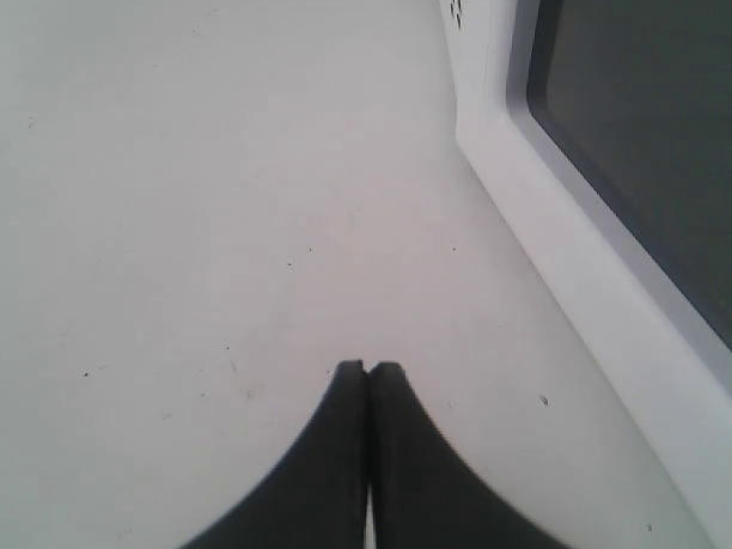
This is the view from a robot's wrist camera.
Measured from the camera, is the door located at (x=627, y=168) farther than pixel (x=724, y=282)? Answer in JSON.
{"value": true}

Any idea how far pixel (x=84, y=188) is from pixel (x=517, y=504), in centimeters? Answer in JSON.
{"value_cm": 31.7}

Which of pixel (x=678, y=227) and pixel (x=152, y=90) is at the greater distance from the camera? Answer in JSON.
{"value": "pixel (x=152, y=90)"}

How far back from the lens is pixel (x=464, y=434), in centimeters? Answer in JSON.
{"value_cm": 24.8}

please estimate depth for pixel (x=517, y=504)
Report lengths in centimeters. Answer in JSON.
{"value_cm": 22.8}

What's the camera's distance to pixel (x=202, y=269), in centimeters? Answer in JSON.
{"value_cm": 32.3}

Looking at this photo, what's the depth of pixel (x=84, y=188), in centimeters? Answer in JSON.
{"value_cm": 38.1}

